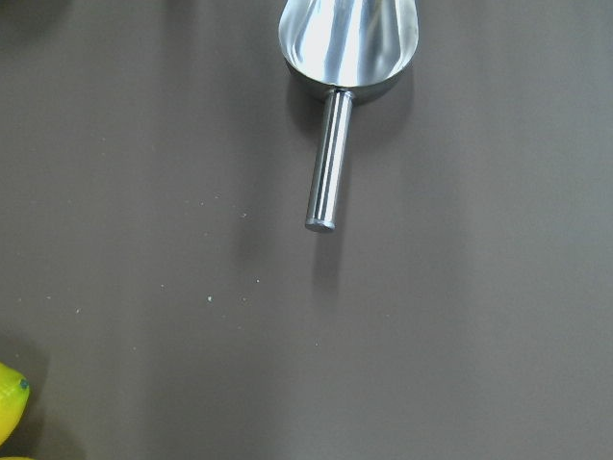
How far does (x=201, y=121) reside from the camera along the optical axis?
342 millimetres

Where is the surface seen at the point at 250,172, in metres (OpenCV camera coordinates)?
(-0.042, -0.043, 0.334)

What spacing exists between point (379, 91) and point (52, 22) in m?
0.273

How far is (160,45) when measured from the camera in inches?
13.87

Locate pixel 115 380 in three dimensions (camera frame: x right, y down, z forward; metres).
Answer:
(-0.135, 0.107, 0.316)

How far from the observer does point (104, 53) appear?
354 millimetres

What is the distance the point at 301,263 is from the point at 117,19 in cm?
24.6

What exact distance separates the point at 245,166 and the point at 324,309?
0.121 m

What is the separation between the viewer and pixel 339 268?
0.321m

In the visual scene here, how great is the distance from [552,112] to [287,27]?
20.5 centimetres

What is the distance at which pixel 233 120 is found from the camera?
0.341m

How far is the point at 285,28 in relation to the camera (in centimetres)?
30.7

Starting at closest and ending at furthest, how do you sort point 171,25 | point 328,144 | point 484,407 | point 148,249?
1. point 328,144
2. point 484,407
3. point 148,249
4. point 171,25

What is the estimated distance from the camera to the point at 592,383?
30.2 centimetres

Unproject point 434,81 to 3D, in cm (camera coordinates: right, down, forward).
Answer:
(9.7, -11.3, 33.7)

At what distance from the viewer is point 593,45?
1.103 ft

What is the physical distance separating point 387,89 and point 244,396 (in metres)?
0.233

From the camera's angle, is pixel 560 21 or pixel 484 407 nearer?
pixel 484 407

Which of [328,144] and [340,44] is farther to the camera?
[340,44]

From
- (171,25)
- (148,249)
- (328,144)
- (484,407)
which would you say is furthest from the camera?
(171,25)

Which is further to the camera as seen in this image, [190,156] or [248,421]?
[190,156]

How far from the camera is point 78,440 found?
1.021 feet

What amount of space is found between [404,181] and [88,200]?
9.37 inches
